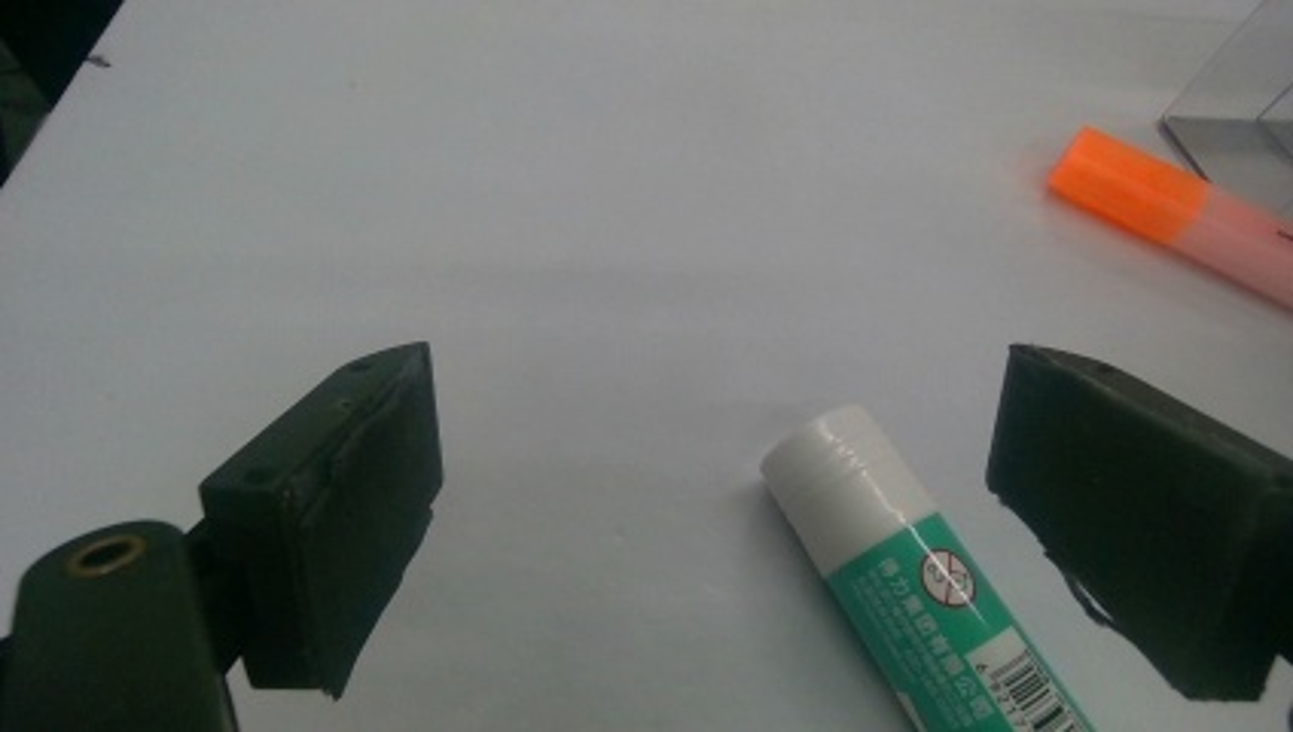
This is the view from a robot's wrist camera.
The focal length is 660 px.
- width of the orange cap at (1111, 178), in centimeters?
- 2.1cm
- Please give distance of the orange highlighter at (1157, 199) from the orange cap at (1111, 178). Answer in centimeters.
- 1.4cm
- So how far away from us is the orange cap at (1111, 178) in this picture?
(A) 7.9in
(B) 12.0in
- A
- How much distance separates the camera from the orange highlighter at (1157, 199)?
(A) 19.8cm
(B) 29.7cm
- A
